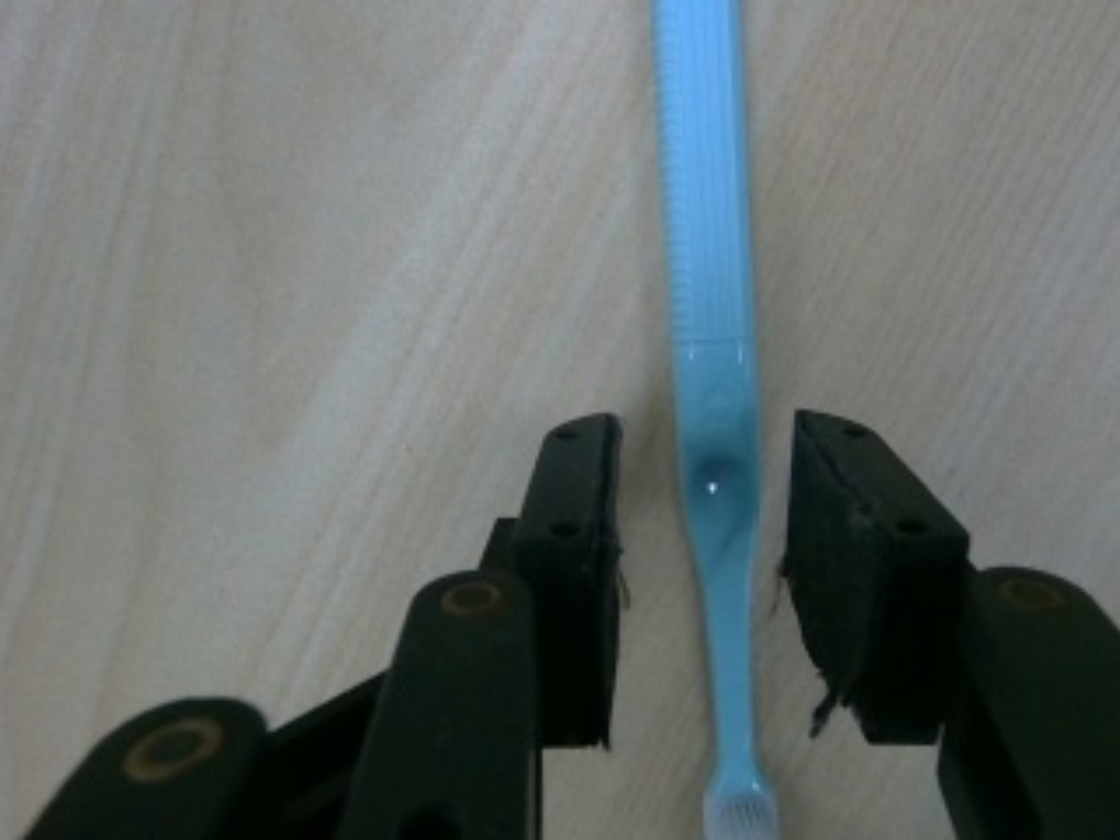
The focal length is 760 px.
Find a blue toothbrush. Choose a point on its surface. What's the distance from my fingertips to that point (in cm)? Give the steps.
Where the fingertips would meet: at (708, 470), depth ≈ 11.4 cm
Blue toothbrush: at (708, 316), depth ≈ 10.9 cm
Ahead = object depth - fingertip depth = 10.9 - 11.4 = -0.5 cm
Right of the fingertips ≈ 0.0 cm
Down from the fingertips ≈ -2.2 cm
Distance = √(ahead² + right² + down²) = √((-0.5)² + 0.0² + (-2.2)²) = 2.3 cm
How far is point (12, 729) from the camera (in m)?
0.136
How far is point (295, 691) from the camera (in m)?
0.134
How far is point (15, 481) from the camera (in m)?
0.128
